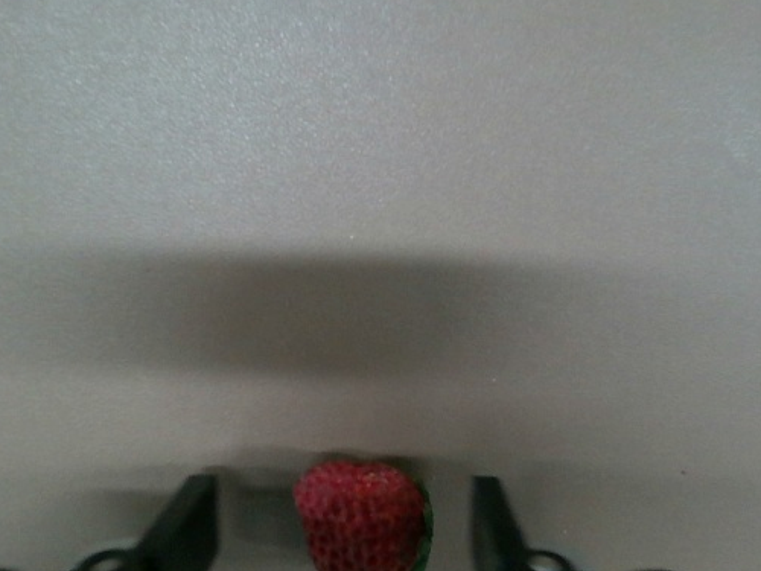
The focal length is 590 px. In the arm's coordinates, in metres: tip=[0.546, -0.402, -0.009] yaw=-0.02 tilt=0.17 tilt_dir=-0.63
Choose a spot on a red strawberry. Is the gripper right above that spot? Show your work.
Red strawberry: pixel (364, 512)
Where the gripper would land: (343, 502)
Gap right in the image ~ 0.004 m
Gap up in the image ~ 0.009 m
Image right, in the arm's axes = (cos(yaw), sin(yaw)) = (cos(-0.02), sin(-0.02)) = (1.000, -0.020)
Image up, in the arm's axes = (-sin(yaw), cos(yaw)) = (0.020, 1.000)
Move = gap right * image right + gap up * image up = 0.004 * (1.000, -0.020) + 0.009 * (0.020, 1.000) = (0.004, 0.009) m
Goal = tip + move = (0.546, -0.402) + (0.004, 0.009) = (0.550, -0.393) m
Length of the move = sqrt(0.004**2 + 0.009**2) = 0.010 m
Lined up (within 0.02 m)? 0.010 < 0.02, so yes
